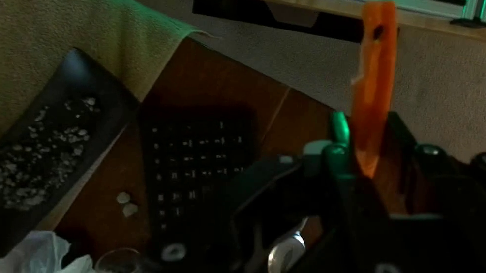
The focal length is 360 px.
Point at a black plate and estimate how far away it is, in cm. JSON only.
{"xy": [91, 75], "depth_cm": 40.8}
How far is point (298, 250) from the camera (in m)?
0.457
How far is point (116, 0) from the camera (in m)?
0.433
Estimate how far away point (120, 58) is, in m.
0.435
